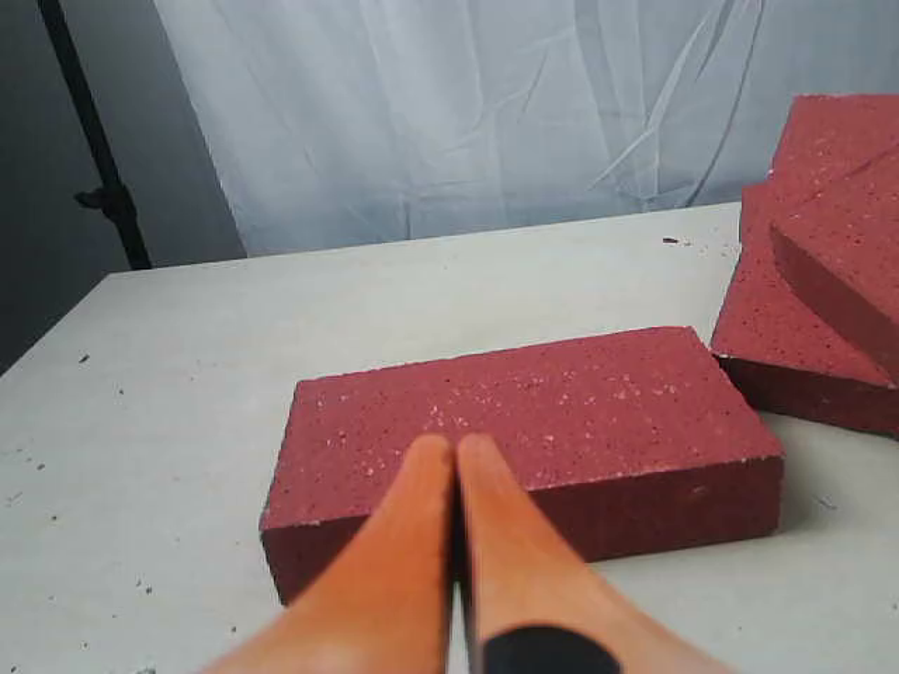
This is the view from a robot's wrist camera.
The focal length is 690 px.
Ignoring sideways offset, the lone brick seen at <535, 423> is ahead of the fingertips along the gripper's pointing direction by 0.206 m.
With the gripper as reference, the lone brick seen at <535, 423> sits to the right.
